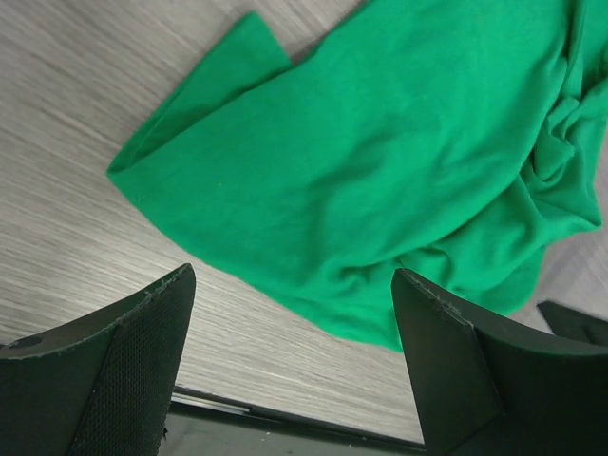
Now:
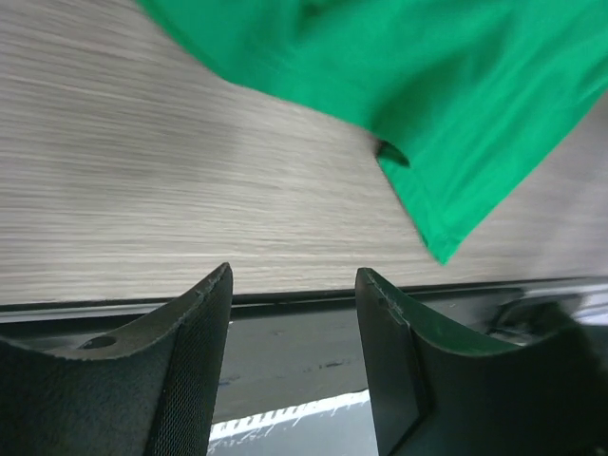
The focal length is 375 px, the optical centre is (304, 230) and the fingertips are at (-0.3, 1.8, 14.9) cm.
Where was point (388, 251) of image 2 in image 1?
[385, 403]
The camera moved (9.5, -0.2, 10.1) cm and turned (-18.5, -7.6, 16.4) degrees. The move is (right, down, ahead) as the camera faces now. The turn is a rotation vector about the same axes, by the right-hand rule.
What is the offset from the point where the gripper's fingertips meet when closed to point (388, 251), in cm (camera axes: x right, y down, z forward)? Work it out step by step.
Match in image 1: (385, 403)
Lens distortion: small
Without the rotation = (385, 403) rotated by (18.5, 7.6, -16.4) degrees = (458, 242)
Shift in x = 458 - 388 = 70 px
Pixels from centre = 458 - 304 = 154 px
Depth = (focal length * move right - pixels from centre * move ahead) / shift = (375 * 9.5 - 154 * 10.1) / 70 = (3562.5 - 1555.4) / 70 = 2007.1 / 70 = 28.7 cm
Right of the camera = (x - centre x) * depth / focal length = (388 - 304) * 28.7 / 375 = 6.4 cm
Down from the camera = (y - centre y) * depth / focal length = (251 - 230) * 28.7 / 375 = 1.6 cm
From the fingertips = (right, down, depth) - fingertips = (6.4, 1.6, 28.7) - (-0.3, 1.8, 14.9) = (6.7, -0.2, 13.8) cm
Between the fingers? no
